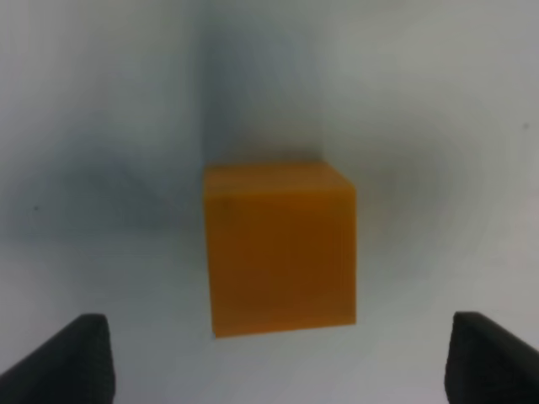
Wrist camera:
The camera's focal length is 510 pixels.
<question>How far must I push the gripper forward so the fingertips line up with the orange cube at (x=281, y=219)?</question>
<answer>Approximately 0.023 meters.</answer>
